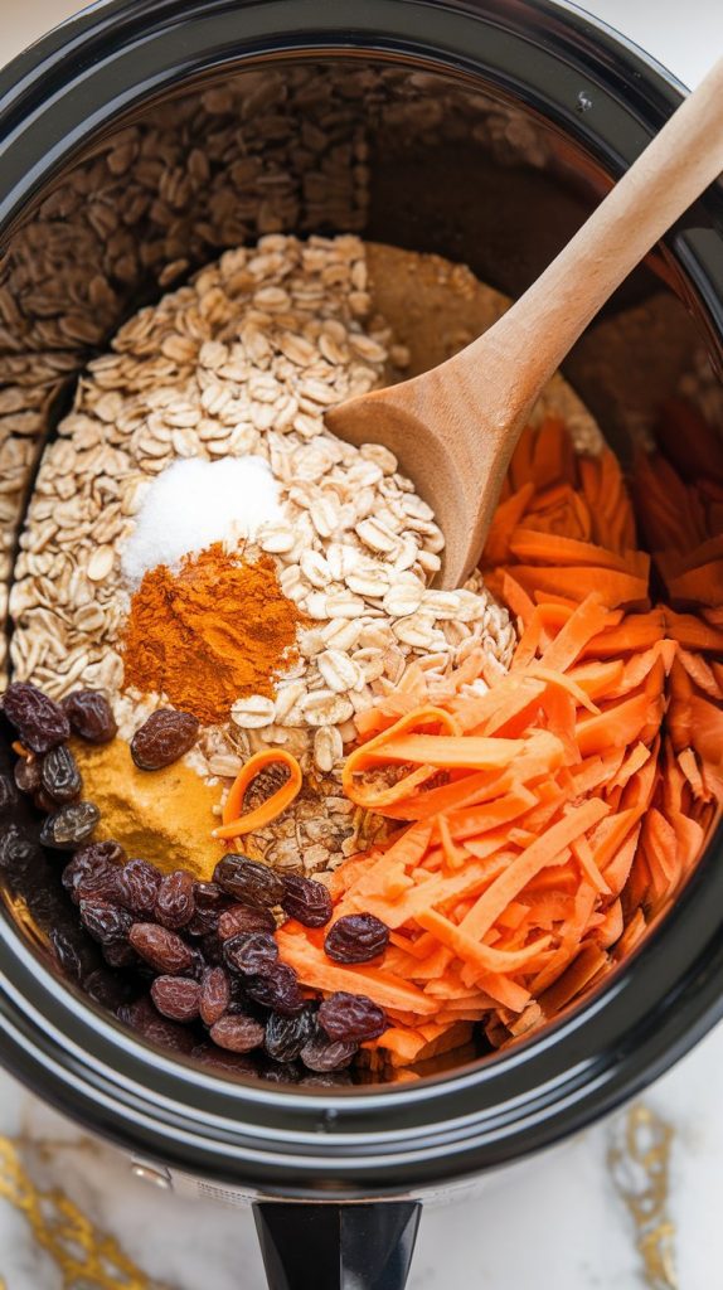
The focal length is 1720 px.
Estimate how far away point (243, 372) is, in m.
0.505
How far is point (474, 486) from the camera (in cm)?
48.1
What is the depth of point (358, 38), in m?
0.456
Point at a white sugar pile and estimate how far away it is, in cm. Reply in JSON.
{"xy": [200, 512], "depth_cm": 47.7}
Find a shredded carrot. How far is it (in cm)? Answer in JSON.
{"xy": [268, 805], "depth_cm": 46.3}
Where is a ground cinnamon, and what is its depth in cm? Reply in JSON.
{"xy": [210, 633], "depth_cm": 46.6}
